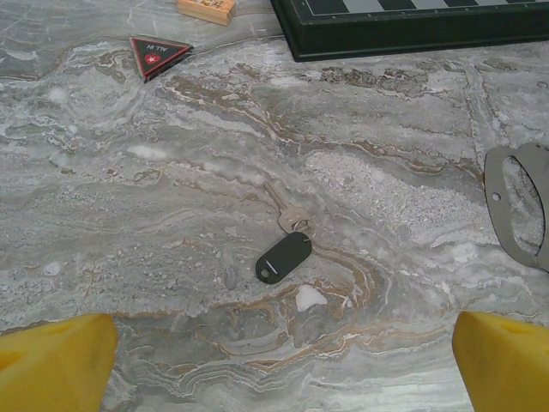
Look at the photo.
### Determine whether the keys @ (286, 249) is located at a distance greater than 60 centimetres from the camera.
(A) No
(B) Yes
(A)

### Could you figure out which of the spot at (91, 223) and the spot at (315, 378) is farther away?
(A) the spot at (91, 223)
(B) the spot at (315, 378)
(A)

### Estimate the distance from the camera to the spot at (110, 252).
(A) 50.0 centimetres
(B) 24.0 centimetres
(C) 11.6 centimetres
(B)

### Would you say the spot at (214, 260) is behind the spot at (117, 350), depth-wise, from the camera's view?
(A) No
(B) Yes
(B)

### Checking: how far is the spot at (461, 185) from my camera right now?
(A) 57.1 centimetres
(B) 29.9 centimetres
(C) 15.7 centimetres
(B)

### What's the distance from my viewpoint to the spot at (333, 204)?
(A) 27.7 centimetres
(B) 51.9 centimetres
(A)

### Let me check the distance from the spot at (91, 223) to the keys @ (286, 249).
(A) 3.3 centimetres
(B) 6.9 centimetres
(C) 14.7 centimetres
(C)

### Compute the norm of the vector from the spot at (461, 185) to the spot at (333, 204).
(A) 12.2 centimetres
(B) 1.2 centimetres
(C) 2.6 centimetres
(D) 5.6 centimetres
(A)

